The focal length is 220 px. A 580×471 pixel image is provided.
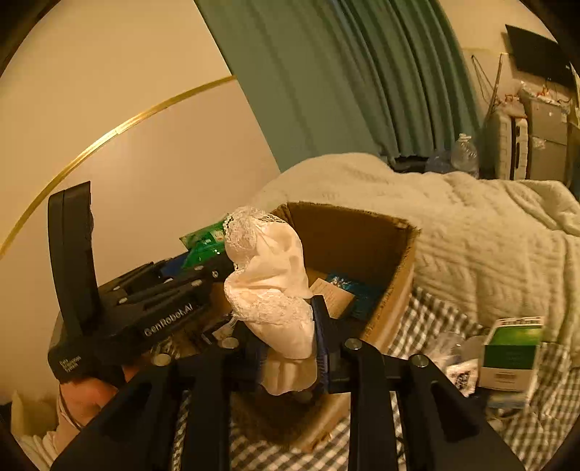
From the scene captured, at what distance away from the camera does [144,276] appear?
0.517ft

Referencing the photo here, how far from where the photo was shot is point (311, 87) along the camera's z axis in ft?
3.37

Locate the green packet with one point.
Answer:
(207, 243)

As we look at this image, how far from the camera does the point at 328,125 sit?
117.9 centimetres

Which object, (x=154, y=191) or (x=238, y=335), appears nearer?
(x=238, y=335)

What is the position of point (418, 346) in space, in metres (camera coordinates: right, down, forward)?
(0.199, 0.161, 0.277)

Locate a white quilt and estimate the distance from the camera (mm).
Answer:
(471, 232), 257 mm

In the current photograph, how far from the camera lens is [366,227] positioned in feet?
0.93

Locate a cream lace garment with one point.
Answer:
[272,283]

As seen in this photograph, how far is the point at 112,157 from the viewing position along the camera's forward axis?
458 mm

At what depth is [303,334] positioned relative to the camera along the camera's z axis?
0.09m

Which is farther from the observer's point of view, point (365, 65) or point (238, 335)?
point (365, 65)

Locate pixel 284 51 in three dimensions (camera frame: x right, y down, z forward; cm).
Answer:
(-2.7, -98.6, 84.0)

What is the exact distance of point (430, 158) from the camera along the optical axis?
151.1 centimetres

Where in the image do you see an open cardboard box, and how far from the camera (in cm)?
[399, 268], 18.8 cm

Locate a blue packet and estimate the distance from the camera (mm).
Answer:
(363, 294), 317 mm

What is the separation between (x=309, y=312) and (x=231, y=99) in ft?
2.78

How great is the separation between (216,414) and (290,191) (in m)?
0.69

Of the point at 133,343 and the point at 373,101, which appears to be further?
the point at 373,101

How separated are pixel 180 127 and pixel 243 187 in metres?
0.32

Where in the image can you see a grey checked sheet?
[428,326]

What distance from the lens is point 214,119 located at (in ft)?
2.17

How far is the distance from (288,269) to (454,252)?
0.30 meters
